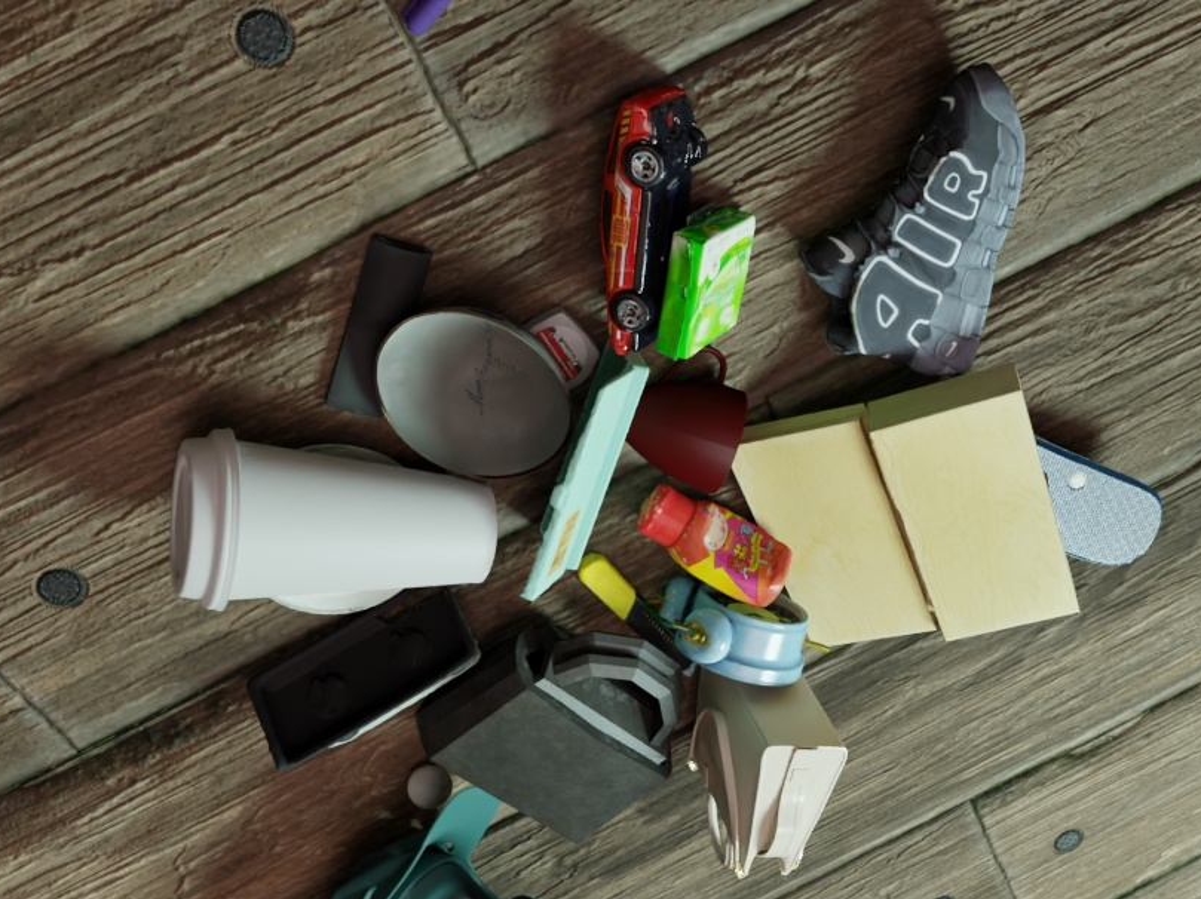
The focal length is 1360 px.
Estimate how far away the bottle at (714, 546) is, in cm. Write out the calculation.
Edge pixels: (640, 508), (785, 586)
True size across the line of sight ≈ 14.0 cm
Size in the image = √((785 - 640)² + (586 - 508)²) = 165 px
Distance from the camera = focal length · true size / size in the image = 1360 · 14.0 / 165 = 115.4 cm
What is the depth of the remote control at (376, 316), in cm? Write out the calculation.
Edge pixels: (404, 239), (356, 415)
True size across the line of sight ≈ 13.5 cm
Size in the image = √((404 - 356)² + (415 - 239)²) = 182 px
Distance from the camera = focal length · true size / size in the image = 1360 · 13.5 / 182 = 100.9 cm
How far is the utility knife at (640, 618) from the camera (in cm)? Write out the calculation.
Edge pixels: (582, 558), (690, 666)
True size across the line of sight ≈ 13.7 cm
Size in the image = √((690 - 582)² + (666 - 558)²) = 153 px
Distance from the camera = focal length · true size / size in the image = 1360 · 13.7 / 153 = 121.8 cm
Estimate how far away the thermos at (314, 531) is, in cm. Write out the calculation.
Edge pixels: (172, 519), (497, 519)
True size across the line of sight ≈ 24.3 cm
Size in the image = 497 - 172 = 325 px
Distance from the camera = focal length · true size / size in the image = 1360 · 24.3 / 325 = 101.7 cm
